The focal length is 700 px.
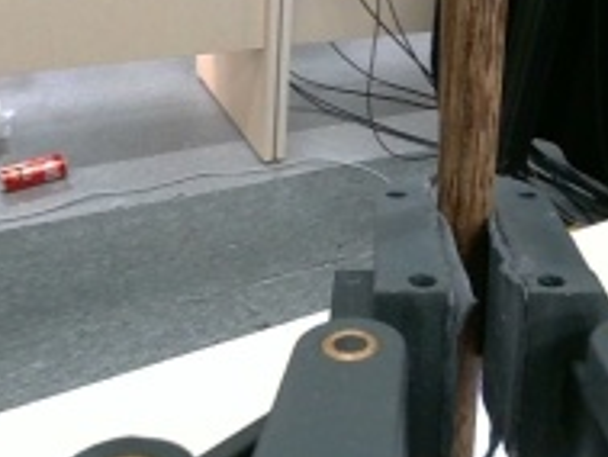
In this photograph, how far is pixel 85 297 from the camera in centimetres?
145.1

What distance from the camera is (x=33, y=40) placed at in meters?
1.457

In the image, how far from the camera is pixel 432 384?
0.079m

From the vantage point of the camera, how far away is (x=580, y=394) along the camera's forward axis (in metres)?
0.074

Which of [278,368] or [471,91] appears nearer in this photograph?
[471,91]

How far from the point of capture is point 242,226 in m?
1.655

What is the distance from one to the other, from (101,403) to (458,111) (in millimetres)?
398

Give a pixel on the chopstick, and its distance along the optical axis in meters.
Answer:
(474,40), 0.085 meters

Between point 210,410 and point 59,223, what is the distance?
4.255ft

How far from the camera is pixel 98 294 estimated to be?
146.3 centimetres

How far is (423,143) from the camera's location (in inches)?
79.54

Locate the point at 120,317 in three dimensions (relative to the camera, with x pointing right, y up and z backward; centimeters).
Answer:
(-34.4, -16.8, -141.1)

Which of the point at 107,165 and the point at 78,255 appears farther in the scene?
the point at 107,165

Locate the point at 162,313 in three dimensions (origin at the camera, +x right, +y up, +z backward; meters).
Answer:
(-0.269, -0.164, -1.425)

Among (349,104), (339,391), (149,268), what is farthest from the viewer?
(349,104)

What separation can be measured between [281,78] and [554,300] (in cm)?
171.4

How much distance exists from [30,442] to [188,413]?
0.280 feet

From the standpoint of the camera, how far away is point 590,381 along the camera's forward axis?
0.069 meters
